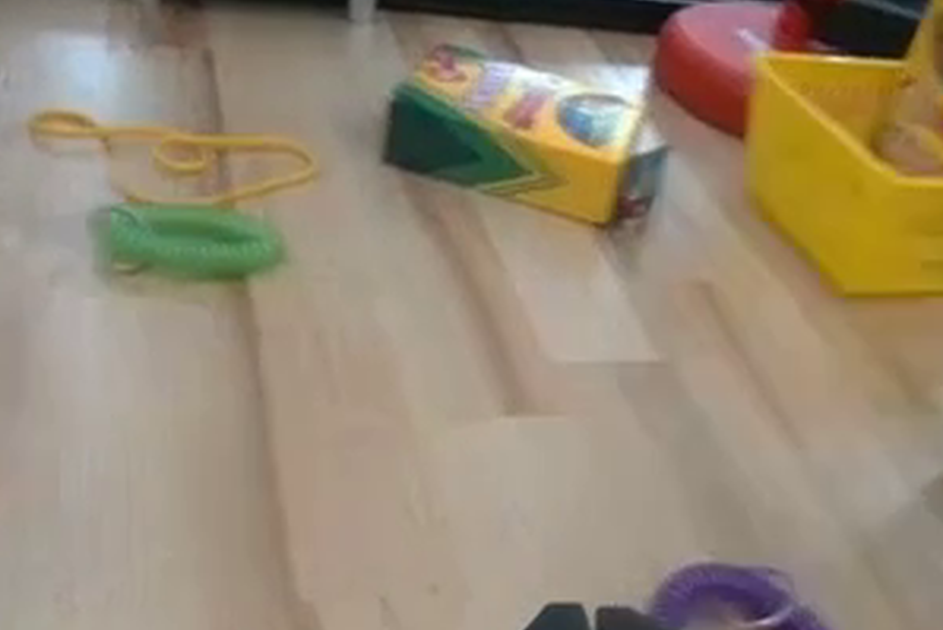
1. Swinging the camera to the right, is the yellow bin seen at (906, 235) lost from view later or earlier than the middle of the current shot?
[1] later
[2] earlier
1
2. Which vertical rule-of-thirds line is the purple coil farther from: right or left?
[1] right
[2] left
2
